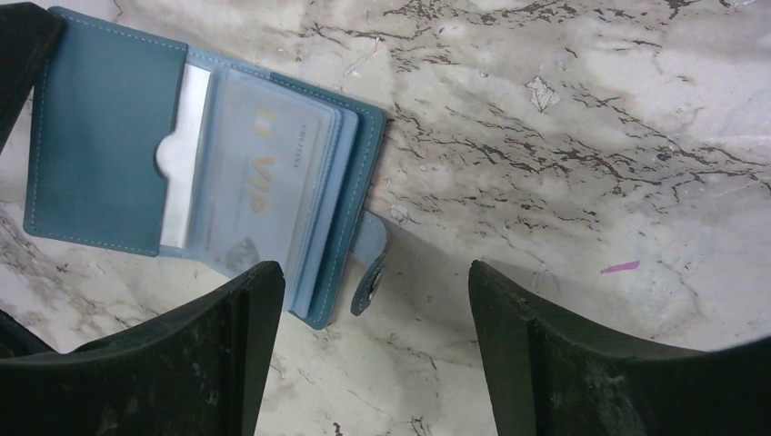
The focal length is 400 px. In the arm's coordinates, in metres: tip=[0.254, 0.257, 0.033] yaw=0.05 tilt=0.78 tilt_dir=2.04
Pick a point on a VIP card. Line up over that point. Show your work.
VIP card: at (265, 173)
Where the gripper would land: (394, 256)
Offset right in the image ~ -0.060 m
Offset up in the image ~ 0.035 m
Image right, in the arm's axes = (cos(yaw), sin(yaw)) = (cos(0.05), sin(0.05)) = (0.999, 0.050)
Image up, in the arm's axes = (-sin(yaw), cos(yaw)) = (-0.050, 0.999)
Move = offset right * image right + offset up * image up = -0.060 * (0.999, 0.050) + 0.035 * (-0.050, 0.999) = (-0.062, 0.032) m
Goal = tip + move = (0.254, 0.257) + (-0.062, 0.032) = (0.192, 0.289) m
Distance to move = sqrt((-0.062)**2 + 0.032**2) = 0.070 m
Lined up before moving (within 0.02 m)? 0.070 >= 0.02, so no
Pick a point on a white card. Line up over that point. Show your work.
White card: at (185, 154)
Where the gripper would land: (394, 256)
Offset right in the image ~ -0.103 m
Offset up in the image ~ 0.044 m
Image right, in the arm's axes = (cos(yaw), sin(yaw)) = (cos(0.05), sin(0.05)) = (0.999, 0.050)
Image up, in the arm's axes = (-sin(yaw), cos(yaw)) = (-0.050, 0.999)
Move = offset right * image right + offset up * image up = -0.103 * (0.999, 0.050) + 0.044 * (-0.050, 0.999) = (-0.105, 0.039) m
Goal = tip + move = (0.254, 0.257) + (-0.105, 0.039) = (0.149, 0.296) m
Distance to move = sqrt((-0.105)**2 + 0.039**2) = 0.112 m
Lined up before moving (within 0.02 m)? 0.112 >= 0.02, so no
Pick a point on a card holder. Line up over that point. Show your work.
Card holder: at (100, 136)
Where the gripper would land: (394, 256)
Offset right in the image ~ -0.130 m
Offset up in the image ~ 0.053 m
Image right, in the arm's axes = (cos(yaw), sin(yaw)) = (cos(0.05), sin(0.05)) = (0.999, 0.050)
Image up, in the arm's axes = (-sin(yaw), cos(yaw)) = (-0.050, 0.999)
Move = offset right * image right + offset up * image up = -0.130 * (0.999, 0.050) + 0.053 * (-0.050, 0.999) = (-0.133, 0.046) m
Goal = tip + move = (0.254, 0.257) + (-0.133, 0.046) = (0.121, 0.303) m
Distance to move = sqrt((-0.133)**2 + 0.046**2) = 0.141 m
Lined up before moving (within 0.02 m)? 0.141 >= 0.02, so no
